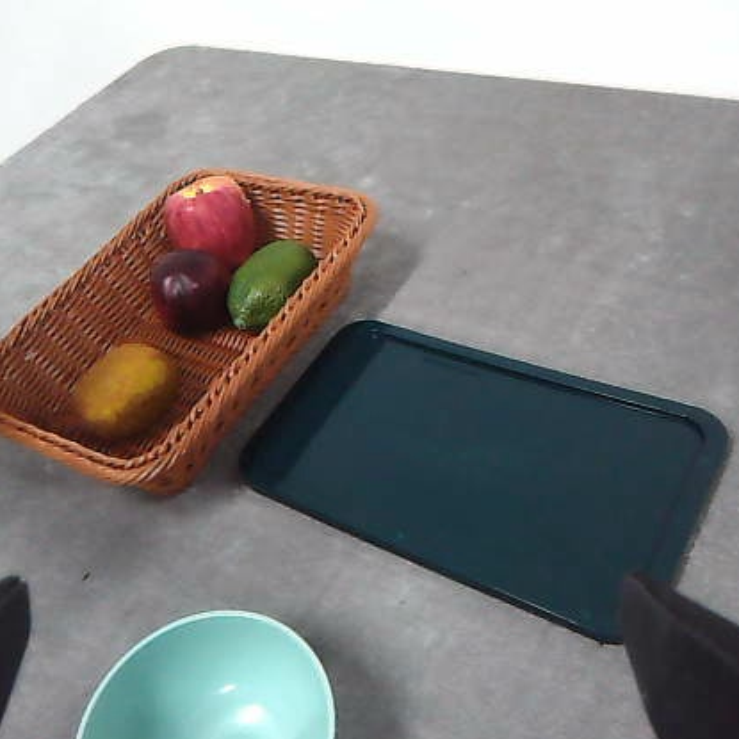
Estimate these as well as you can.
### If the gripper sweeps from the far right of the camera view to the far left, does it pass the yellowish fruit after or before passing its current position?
After

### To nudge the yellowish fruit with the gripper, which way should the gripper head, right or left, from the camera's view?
Left

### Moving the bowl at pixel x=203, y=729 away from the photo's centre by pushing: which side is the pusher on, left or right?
Right

